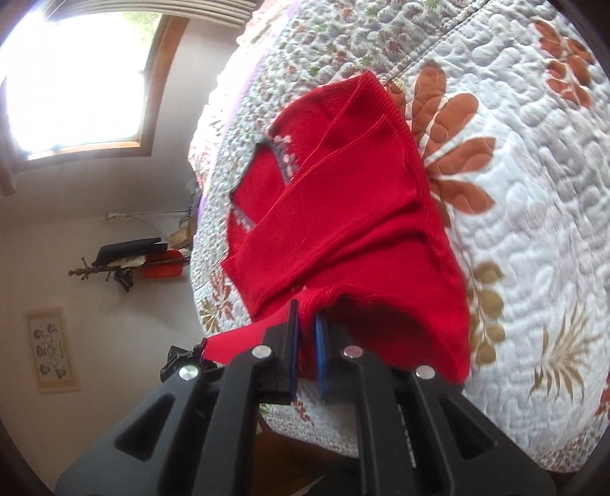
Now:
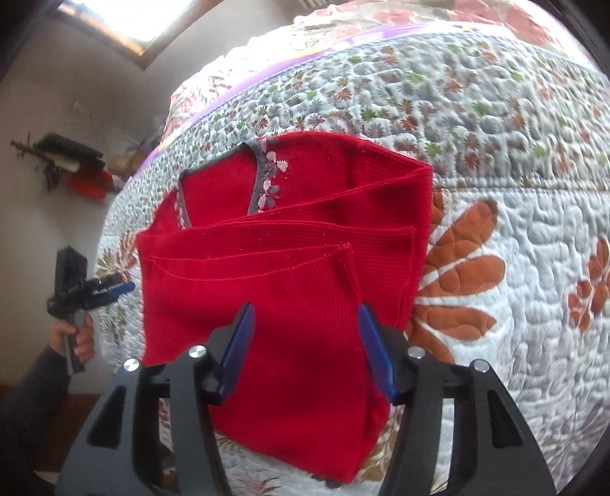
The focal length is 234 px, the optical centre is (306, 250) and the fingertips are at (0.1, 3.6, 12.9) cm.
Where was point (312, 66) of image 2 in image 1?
[264, 68]
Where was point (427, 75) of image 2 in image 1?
[327, 20]
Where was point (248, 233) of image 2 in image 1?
[292, 197]
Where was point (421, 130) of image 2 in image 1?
[350, 55]
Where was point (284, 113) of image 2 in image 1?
[268, 108]
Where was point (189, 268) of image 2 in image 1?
[267, 254]
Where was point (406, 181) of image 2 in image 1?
[359, 91]
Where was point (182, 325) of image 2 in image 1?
[281, 302]
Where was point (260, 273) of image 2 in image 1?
[315, 217]
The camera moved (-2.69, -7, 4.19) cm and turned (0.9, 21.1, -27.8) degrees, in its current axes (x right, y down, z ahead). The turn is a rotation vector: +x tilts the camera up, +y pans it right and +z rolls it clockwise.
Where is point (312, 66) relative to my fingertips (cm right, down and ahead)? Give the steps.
Match in image 1: (264, 68)
Lens distortion: too large to triangulate
Depth ≈ 19.1 cm
Right of the camera ≈ 0.7 cm
Down from the camera ≈ -19.3 cm
From the fingertips = (right, down, depth) - fingertips = (0.7, -19.3, 19.1) - (0.1, 3.6, 12.9) = (0.6, -22.9, 6.2) cm
Between the fingers? no
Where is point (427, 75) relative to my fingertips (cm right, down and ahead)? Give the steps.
Match in image 1: (327, 20)
Lens distortion: too large to triangulate
Depth ≈ 13.6 cm
Right of the camera ≈ 10.2 cm
Down from the camera ≈ -14.7 cm
From the fingertips = (right, down, depth) - fingertips = (10.2, -14.7, 13.6) - (0.1, 3.6, 12.9) = (10.1, -18.3, 0.7) cm
Between the fingers? no
